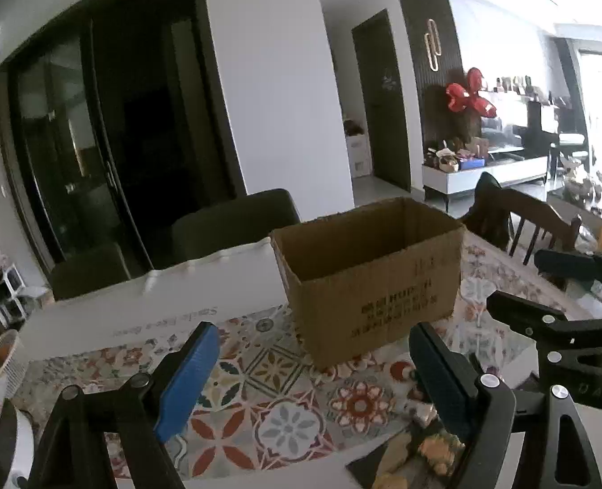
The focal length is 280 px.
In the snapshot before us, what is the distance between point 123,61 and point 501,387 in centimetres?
187.1

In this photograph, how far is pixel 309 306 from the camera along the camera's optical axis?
0.284m

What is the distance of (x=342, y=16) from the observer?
2630 millimetres

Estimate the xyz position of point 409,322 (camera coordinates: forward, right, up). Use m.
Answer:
(0.349, 0.150, -0.108)

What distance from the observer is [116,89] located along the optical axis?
1.133m

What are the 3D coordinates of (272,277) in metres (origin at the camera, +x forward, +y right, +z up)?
(0.576, -0.060, -0.069)

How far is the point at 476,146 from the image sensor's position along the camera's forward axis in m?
2.199

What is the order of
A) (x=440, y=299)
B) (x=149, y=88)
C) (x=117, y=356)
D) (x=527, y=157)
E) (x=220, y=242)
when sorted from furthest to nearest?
(x=527, y=157), (x=149, y=88), (x=220, y=242), (x=117, y=356), (x=440, y=299)

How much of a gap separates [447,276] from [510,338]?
0.480ft

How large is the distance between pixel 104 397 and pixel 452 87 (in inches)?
116.33

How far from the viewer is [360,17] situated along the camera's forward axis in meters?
2.412

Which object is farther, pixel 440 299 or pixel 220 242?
pixel 220 242

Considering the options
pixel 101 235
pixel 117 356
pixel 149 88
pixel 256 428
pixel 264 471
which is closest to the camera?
pixel 264 471

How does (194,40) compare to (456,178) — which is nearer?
(194,40)

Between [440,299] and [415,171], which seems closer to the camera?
[440,299]

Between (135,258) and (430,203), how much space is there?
2.596 metres

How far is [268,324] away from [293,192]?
1148 millimetres

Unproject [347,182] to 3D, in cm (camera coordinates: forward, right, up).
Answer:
(156.8, 27.0, 36.6)

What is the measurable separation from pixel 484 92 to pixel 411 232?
294.6cm

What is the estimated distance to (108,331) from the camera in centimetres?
49.7

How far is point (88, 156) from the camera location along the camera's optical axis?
47.71 inches

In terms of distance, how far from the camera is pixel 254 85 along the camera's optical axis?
1216 millimetres

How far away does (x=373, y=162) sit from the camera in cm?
356.1
